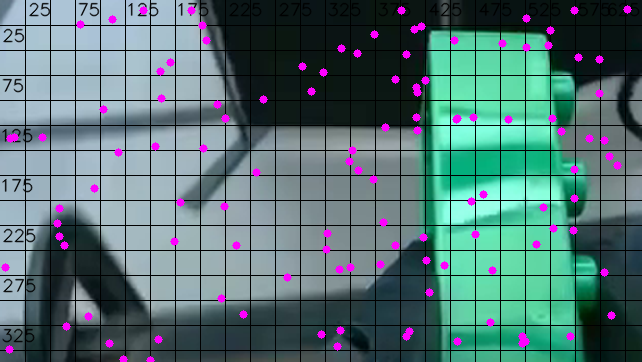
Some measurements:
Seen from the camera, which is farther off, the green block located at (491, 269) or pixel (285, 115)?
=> pixel (285, 115)
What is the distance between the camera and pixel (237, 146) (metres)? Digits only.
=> 1.7
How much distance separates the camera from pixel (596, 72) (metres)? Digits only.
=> 1.5
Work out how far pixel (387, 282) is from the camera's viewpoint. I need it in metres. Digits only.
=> 0.1
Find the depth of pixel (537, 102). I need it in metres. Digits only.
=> 0.1
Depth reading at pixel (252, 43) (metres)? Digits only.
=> 1.5
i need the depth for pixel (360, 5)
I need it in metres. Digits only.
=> 1.3
